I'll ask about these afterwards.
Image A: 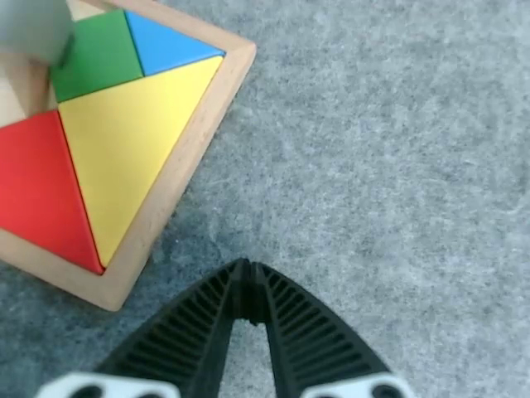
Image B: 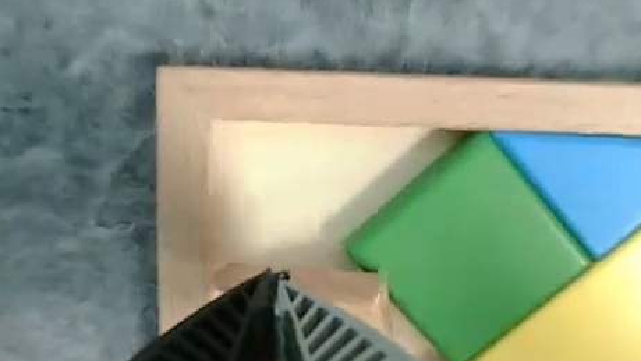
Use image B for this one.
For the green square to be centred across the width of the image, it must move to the left.
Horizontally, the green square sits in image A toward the left.
